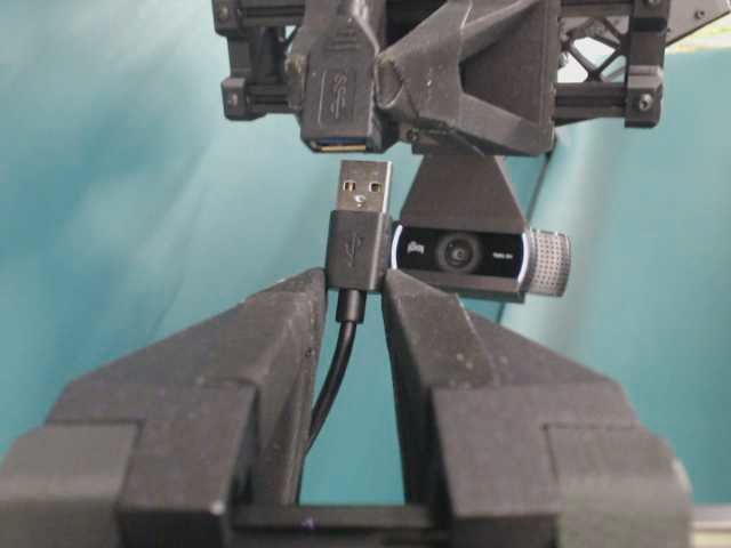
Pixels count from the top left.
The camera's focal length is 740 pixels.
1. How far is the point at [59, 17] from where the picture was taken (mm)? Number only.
298
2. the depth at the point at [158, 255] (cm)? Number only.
35.1
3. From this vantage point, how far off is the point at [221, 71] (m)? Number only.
0.382
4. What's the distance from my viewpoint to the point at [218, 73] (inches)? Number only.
15.0
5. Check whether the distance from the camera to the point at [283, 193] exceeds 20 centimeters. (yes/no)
Yes
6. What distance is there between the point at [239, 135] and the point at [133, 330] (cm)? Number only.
12.2
